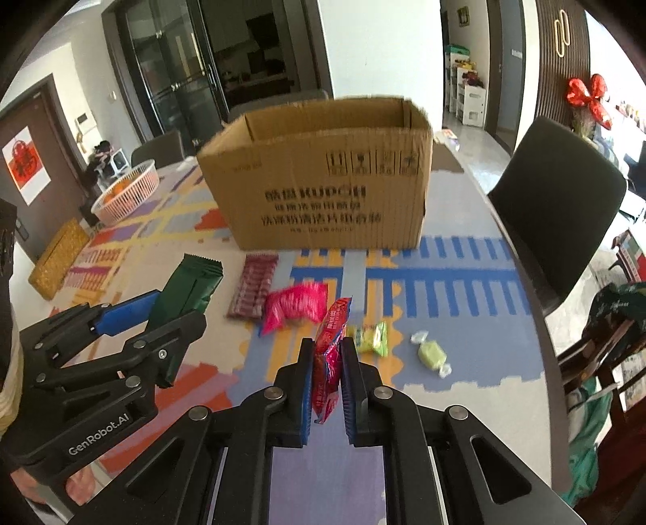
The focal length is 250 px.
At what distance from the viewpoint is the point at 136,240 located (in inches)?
16.56

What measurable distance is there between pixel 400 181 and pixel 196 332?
206 mm

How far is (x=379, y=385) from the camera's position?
0.257 feet

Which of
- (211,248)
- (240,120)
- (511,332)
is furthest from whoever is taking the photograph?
(211,248)

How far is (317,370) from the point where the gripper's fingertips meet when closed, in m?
0.03

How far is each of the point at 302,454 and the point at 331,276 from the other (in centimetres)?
18.9

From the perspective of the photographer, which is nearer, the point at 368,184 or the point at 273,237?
the point at 368,184

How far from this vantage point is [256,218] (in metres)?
0.27

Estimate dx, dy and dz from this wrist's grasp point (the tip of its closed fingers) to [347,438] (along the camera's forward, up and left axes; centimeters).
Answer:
(4.5, -9.6, -1.6)

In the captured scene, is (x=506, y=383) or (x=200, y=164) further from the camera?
(x=200, y=164)

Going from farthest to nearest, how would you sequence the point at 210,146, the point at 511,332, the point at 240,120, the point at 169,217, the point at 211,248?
the point at 169,217
the point at 211,248
the point at 240,120
the point at 210,146
the point at 511,332

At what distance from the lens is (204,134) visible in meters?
1.48

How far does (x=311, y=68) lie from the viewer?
1.07 m

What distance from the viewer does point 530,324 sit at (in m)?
0.20

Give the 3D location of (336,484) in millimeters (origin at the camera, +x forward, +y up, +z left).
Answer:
(149, -166, -8)

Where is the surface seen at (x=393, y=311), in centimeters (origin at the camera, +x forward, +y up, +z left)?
(24.4, -3.4, -6.7)

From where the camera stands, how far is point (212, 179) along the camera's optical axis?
0.23 m

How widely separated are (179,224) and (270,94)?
330.5 cm

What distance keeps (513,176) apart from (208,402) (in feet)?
2.86

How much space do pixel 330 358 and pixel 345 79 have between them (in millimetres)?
1419

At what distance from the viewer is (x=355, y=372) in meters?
0.08

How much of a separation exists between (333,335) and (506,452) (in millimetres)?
81

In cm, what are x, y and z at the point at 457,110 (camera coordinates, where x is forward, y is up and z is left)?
(265.2, 246.2, -191.5)

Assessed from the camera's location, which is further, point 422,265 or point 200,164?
point 422,265

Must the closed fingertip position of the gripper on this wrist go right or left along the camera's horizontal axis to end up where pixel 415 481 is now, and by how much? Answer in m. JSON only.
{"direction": "right", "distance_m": 0.018}

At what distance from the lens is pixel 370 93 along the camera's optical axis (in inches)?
41.52

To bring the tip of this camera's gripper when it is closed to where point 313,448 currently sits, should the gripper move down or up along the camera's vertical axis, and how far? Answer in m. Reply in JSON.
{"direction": "down", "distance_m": 0.105}
